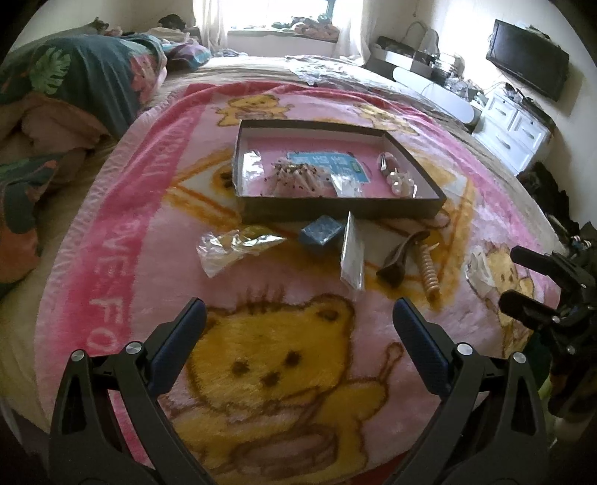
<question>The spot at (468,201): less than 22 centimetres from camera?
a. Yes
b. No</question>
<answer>b.</answer>
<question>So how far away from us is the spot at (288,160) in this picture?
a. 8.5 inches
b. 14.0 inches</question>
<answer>b.</answer>
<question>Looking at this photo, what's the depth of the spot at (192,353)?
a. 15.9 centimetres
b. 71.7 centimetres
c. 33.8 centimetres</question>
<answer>a.</answer>
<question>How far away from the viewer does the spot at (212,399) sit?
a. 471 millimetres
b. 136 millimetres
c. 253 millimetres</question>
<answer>b.</answer>
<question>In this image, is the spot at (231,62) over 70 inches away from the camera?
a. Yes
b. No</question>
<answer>b.</answer>
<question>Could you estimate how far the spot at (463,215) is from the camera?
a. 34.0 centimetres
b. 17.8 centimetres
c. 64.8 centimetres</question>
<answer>a.</answer>
